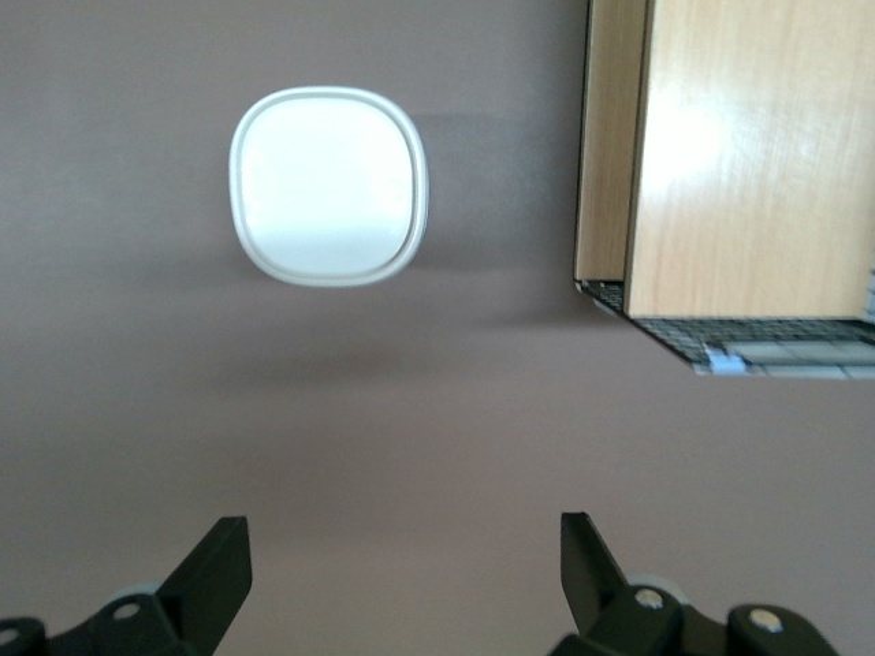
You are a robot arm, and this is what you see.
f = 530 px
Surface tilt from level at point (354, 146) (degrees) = 1
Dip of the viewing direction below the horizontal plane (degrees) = 75
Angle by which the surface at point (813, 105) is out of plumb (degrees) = 86
